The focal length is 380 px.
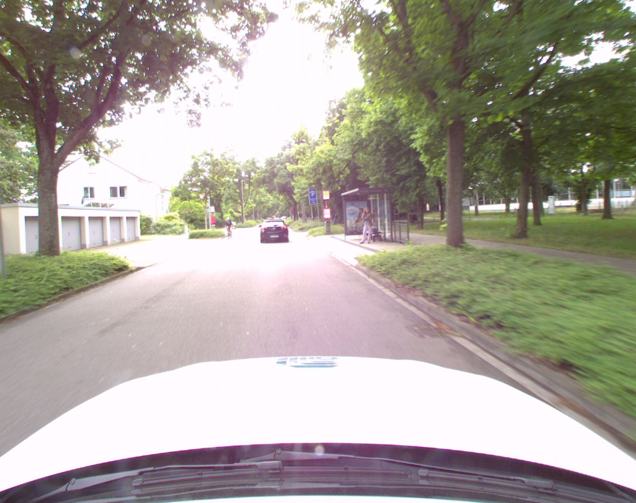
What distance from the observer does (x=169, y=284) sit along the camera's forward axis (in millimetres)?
9112

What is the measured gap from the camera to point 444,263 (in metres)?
6.98

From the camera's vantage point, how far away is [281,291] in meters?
7.90

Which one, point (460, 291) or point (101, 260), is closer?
point (460, 291)

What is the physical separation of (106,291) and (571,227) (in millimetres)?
19403

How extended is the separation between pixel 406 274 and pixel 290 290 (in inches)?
93.2

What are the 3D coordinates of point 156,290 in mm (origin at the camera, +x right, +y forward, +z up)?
(-3674, 8482, -856)

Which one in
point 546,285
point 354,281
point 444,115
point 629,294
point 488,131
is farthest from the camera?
point 488,131

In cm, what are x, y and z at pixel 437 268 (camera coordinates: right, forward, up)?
(207, 673, -26)

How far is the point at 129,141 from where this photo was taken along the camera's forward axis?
13135 mm

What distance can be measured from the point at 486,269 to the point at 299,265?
6536 millimetres

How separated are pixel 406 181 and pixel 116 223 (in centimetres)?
2070

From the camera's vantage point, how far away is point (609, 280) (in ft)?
15.8

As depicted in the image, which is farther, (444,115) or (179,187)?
(179,187)

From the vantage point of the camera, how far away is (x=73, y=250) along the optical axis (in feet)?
39.1

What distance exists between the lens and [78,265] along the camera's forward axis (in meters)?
9.53

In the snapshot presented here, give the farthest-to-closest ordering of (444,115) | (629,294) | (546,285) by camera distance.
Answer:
(444,115), (546,285), (629,294)

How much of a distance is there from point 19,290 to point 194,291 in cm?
330

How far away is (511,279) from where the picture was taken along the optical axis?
17.8 feet

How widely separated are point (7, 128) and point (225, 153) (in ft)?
191

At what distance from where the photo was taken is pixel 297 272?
10.2 metres

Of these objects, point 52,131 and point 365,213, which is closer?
point 52,131

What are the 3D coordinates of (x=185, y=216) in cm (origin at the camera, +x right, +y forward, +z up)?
(-2254, 6248, 589)
